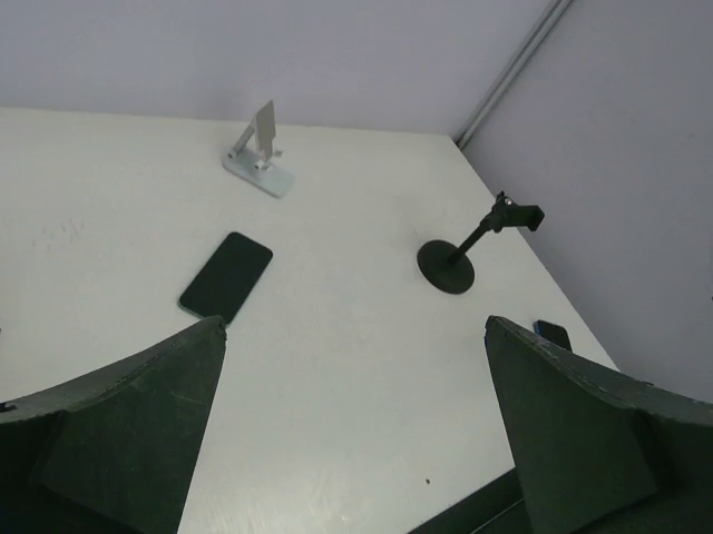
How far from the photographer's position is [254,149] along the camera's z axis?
757 mm

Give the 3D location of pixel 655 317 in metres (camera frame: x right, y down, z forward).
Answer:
(0.553, 0.082, 0.807)

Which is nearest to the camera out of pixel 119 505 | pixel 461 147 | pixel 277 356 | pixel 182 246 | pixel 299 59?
pixel 119 505

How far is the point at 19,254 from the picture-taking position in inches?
19.39

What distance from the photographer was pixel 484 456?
1.931 feet

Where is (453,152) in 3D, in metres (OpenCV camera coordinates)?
(0.226, -0.290, 1.044)

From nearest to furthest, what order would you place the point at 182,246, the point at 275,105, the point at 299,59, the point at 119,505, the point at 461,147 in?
the point at 119,505, the point at 182,246, the point at 299,59, the point at 275,105, the point at 461,147

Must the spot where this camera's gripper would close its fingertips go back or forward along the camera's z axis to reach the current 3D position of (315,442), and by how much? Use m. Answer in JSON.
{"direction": "forward", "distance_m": 0.357}

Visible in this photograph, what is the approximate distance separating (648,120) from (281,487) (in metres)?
0.844

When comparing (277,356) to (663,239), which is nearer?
(277,356)

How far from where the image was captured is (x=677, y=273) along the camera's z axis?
768 mm

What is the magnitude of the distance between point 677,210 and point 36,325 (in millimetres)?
961

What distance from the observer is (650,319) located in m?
0.814

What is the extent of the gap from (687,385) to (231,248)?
82.3 cm

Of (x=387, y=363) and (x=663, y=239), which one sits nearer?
(x=387, y=363)

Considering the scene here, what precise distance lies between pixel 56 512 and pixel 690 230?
922 mm

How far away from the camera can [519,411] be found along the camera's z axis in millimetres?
117

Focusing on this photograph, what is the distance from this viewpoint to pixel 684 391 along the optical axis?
784 mm

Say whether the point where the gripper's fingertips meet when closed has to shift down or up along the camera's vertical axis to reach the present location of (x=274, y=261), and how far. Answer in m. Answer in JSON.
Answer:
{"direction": "up", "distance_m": 0.034}

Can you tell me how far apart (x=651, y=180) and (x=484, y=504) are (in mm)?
636

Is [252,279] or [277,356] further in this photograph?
[252,279]

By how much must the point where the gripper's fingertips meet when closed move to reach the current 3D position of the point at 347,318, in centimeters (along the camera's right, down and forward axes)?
(-1.6, 4.7, 47.9)

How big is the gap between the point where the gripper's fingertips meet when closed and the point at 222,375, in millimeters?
405

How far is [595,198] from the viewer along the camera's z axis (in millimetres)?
869

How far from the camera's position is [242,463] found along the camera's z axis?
1.515ft

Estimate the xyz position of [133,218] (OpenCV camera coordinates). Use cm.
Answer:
(-30.2, -7.4, 58.0)

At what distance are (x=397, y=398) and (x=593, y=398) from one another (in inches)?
20.70
